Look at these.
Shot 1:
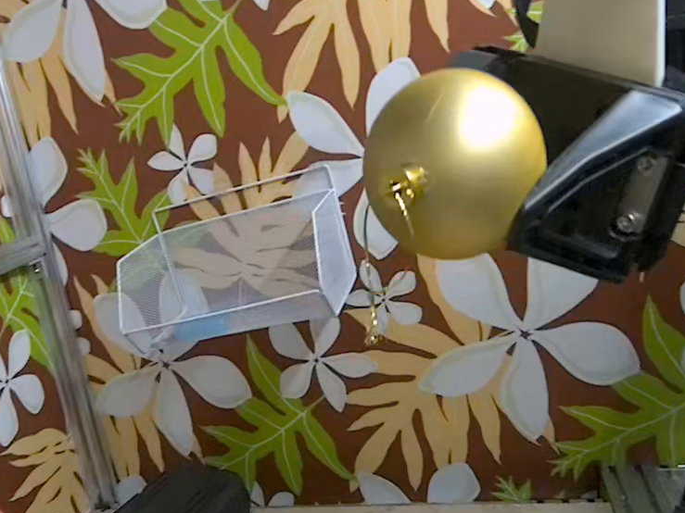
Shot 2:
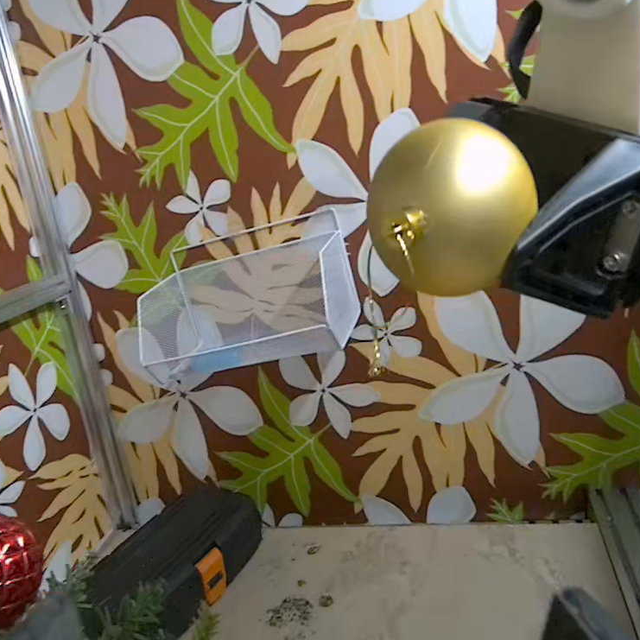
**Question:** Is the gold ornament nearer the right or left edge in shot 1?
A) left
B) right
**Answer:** B

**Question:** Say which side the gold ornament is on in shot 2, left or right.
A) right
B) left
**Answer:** A

